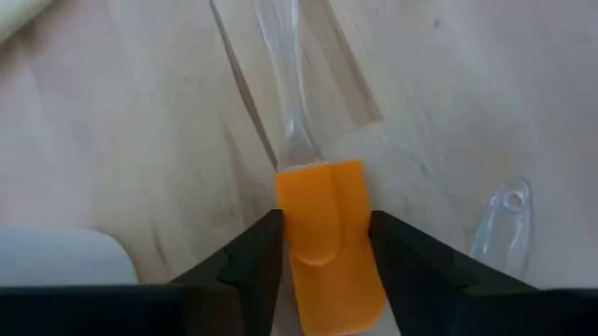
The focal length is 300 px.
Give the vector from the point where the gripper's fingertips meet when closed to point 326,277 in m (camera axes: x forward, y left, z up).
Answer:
(-0.010, 0.002, -0.016)

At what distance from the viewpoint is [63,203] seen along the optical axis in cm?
12.1

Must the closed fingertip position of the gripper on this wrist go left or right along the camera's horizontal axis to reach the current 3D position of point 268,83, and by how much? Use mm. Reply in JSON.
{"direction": "left", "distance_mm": 23}

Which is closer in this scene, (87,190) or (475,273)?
(475,273)

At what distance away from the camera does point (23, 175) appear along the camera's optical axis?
124 millimetres

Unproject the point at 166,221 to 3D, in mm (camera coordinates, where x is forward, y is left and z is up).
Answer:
(116, 52, -20)

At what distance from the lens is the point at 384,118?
11.1cm

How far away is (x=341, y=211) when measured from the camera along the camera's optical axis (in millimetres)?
101

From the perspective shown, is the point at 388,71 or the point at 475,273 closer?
the point at 475,273

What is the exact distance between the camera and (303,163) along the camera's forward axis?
112 millimetres

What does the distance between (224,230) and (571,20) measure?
0.481 feet

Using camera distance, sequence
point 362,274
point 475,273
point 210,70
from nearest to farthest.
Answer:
point 475,273 < point 362,274 < point 210,70

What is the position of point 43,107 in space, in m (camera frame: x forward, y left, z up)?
(0.126, 0.109, 0.027)

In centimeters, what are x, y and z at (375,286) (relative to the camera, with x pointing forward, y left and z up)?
(10.0, -2.4, -3.8)

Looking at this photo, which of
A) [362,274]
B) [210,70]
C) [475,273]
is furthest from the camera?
[210,70]

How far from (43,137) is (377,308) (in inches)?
5.81

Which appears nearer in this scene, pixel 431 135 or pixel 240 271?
pixel 240 271

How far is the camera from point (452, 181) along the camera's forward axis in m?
0.106

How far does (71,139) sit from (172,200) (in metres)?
0.052

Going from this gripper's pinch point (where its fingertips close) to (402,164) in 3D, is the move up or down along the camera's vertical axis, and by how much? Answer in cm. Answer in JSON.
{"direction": "up", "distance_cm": 2.1}

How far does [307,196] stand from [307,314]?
3.9 cm

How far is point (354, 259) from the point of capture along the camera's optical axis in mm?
100

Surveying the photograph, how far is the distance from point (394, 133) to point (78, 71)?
0.132 meters

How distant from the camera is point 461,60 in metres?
0.110

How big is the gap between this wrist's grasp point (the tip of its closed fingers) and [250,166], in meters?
0.036

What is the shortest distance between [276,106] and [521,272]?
4.08 inches

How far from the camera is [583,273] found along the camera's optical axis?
0.099 meters
